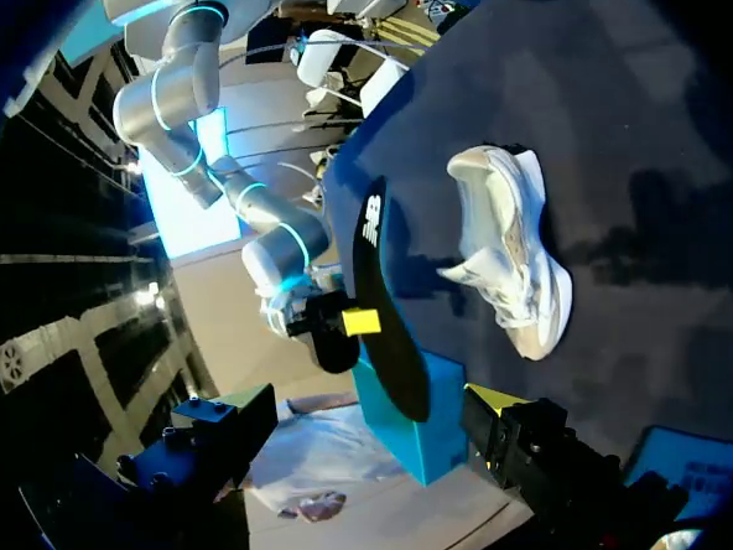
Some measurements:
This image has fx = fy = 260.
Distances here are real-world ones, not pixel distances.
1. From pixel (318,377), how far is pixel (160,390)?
About 466.2 cm
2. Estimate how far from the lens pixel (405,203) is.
About 58.0 cm
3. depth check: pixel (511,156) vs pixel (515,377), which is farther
Pixel (515,377)
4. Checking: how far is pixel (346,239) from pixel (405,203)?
About 42.9 cm
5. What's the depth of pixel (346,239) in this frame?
About 97.5 cm
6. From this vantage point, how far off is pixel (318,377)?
About 275.3 cm
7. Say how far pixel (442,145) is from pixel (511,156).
About 19.1 cm
